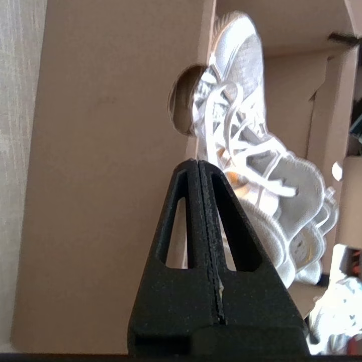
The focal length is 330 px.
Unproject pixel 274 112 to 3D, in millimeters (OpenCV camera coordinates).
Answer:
(104, -76, 369)

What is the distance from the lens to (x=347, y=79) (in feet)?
1.12

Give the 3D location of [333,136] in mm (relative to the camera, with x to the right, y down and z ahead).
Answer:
(157, -45, 343)

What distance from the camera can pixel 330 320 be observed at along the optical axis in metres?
0.75

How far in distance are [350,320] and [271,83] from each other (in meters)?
0.67

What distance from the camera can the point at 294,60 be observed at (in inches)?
14.35

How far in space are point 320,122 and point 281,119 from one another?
1.57 inches

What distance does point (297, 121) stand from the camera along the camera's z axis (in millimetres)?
360

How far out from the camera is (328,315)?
0.74 meters

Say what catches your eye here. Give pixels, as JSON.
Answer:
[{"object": "shoes", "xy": [249, 120]}]

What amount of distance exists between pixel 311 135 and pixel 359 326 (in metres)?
0.66

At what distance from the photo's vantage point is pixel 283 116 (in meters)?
0.36

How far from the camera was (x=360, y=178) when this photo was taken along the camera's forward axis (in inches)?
36.17

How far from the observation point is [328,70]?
350 mm

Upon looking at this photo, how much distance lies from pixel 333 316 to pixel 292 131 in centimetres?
58.1
